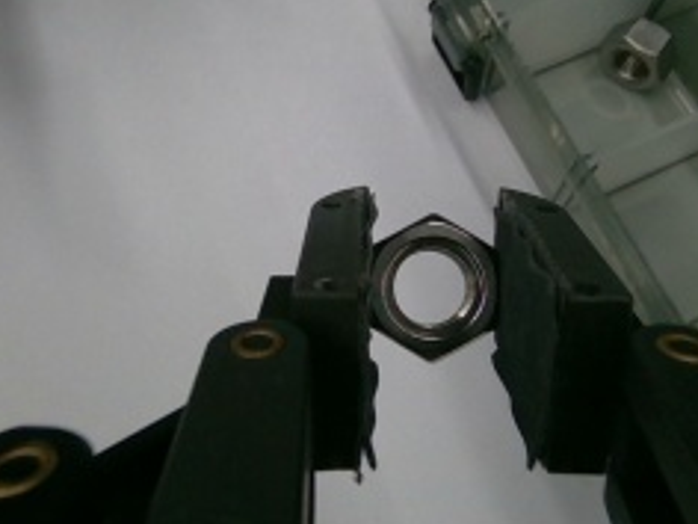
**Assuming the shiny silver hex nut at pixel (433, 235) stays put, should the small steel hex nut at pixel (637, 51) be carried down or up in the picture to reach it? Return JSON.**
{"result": "down"}

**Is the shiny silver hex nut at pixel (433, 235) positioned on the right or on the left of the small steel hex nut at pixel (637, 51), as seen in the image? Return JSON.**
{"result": "left"}

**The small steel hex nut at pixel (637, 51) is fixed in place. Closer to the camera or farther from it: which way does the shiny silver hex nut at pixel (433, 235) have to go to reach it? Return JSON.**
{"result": "farther"}

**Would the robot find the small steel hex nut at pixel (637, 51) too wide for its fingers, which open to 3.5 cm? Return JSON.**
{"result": false}

